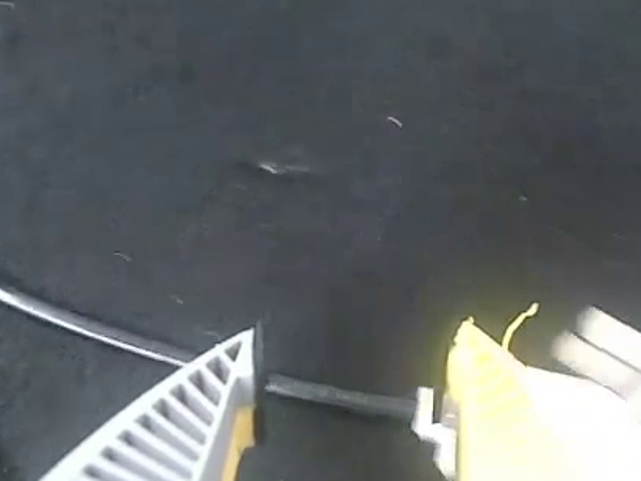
The surface at (302,24) appears at a camera distance of 22.3 centimeters.
The 3D distance between the surface at (302,24) and the surface at (424,361) comes to 11.0 centimeters.
Looking at the surface at (122,388) and the surface at (558,210), what sits nearer the lens is the surface at (122,388).
The direct distance between the surface at (41,292) and the surface at (158,131) works out to 5.5 centimeters.
